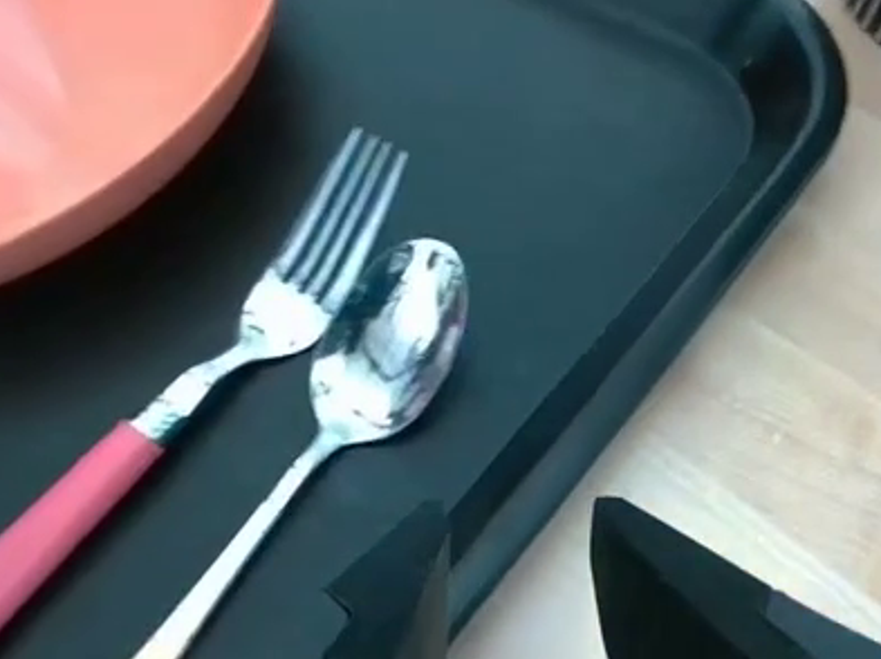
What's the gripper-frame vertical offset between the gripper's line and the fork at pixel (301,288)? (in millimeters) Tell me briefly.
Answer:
Estimate: 14 mm up.
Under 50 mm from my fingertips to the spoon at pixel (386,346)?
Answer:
no
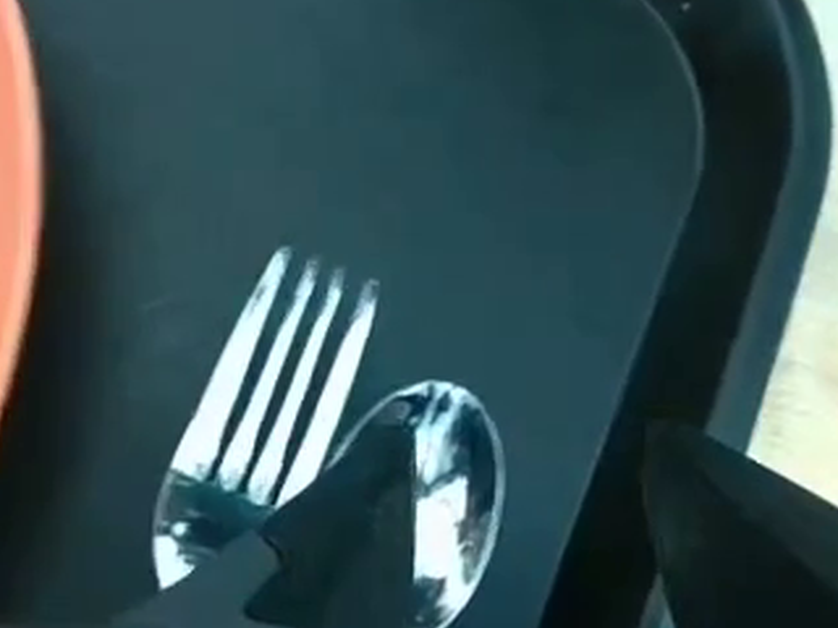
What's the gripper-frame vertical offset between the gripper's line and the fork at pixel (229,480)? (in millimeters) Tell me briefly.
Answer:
Estimate: 31 mm down.
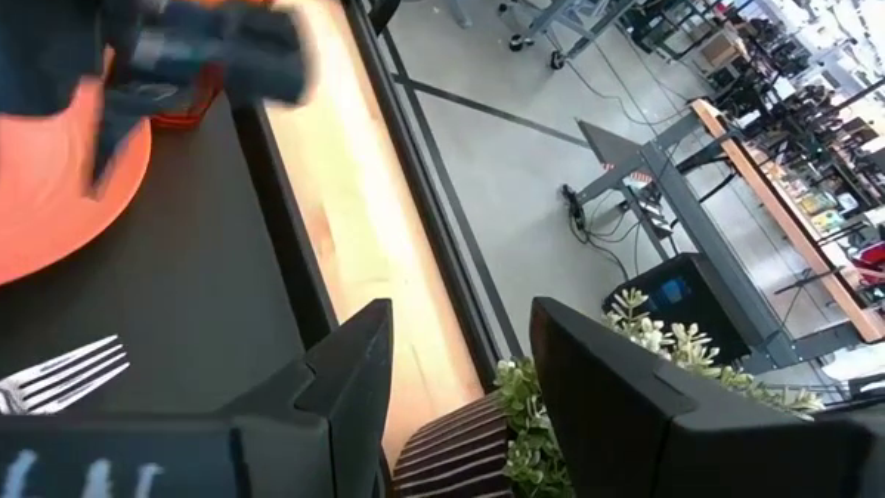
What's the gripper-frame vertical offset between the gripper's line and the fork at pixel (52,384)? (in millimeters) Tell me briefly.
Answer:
Estimate: 101 mm down.
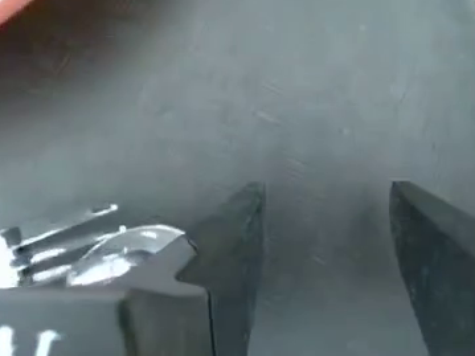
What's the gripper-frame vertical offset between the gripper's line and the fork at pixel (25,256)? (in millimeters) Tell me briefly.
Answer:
Estimate: 21 mm down.
